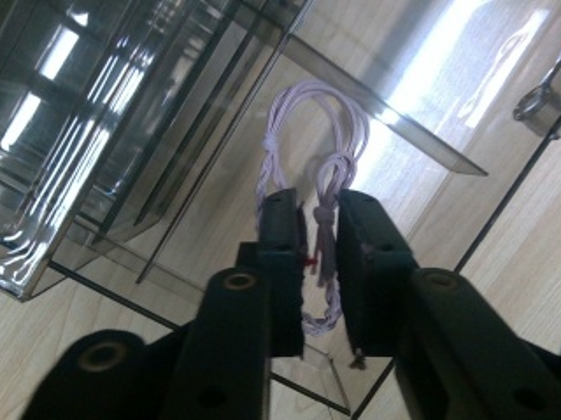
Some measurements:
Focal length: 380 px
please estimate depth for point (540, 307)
7.8in
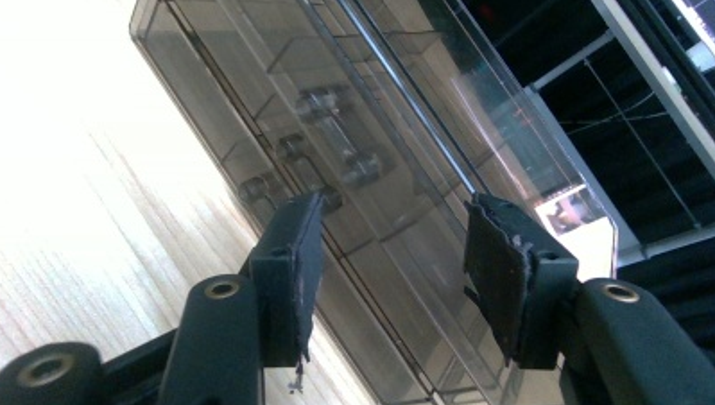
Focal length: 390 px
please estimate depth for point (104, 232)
5.8in
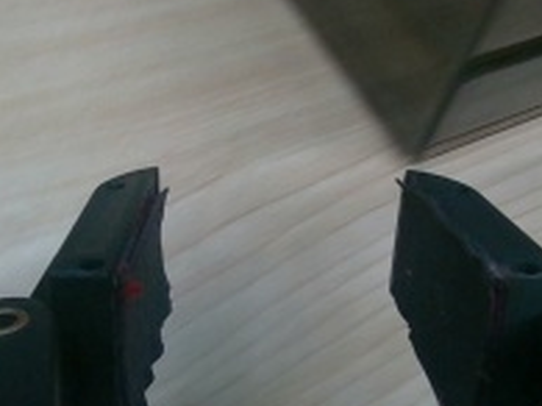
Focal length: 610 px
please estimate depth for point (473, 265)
3.1in
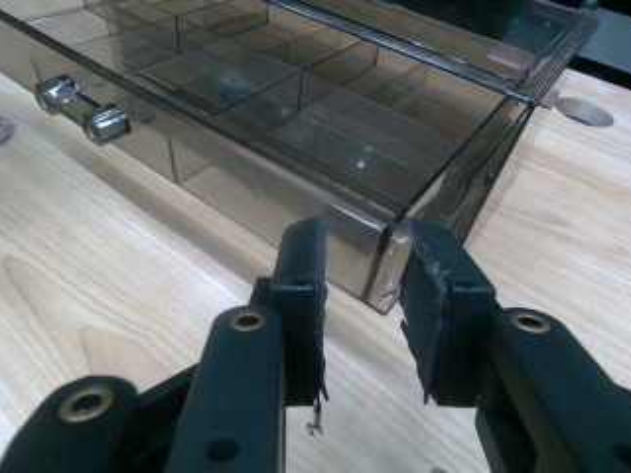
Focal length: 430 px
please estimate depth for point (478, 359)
3.0in
